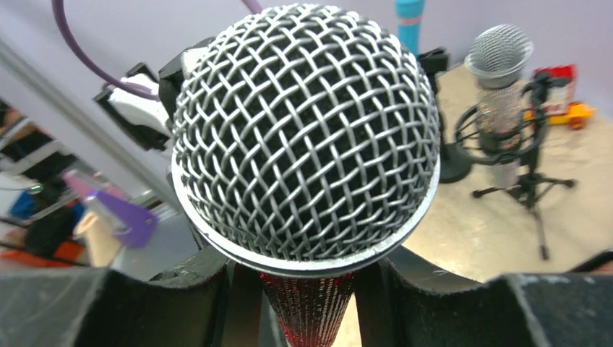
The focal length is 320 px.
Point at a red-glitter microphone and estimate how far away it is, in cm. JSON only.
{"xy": [307, 166], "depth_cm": 6.0}
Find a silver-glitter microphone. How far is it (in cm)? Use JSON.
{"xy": [501, 50], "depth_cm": 28.2}
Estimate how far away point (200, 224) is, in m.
0.075
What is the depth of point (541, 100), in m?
0.370
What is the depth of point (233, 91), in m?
0.062
